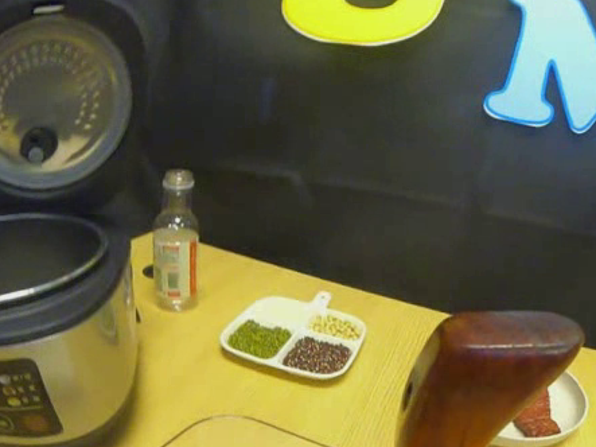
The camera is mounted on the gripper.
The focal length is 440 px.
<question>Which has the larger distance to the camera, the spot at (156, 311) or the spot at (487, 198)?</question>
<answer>the spot at (487, 198)</answer>
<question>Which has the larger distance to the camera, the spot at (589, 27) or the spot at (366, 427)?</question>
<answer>the spot at (589, 27)</answer>
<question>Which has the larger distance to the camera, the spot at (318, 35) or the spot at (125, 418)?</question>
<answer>the spot at (318, 35)</answer>
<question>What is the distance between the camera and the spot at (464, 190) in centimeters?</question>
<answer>66.2 centimetres</answer>
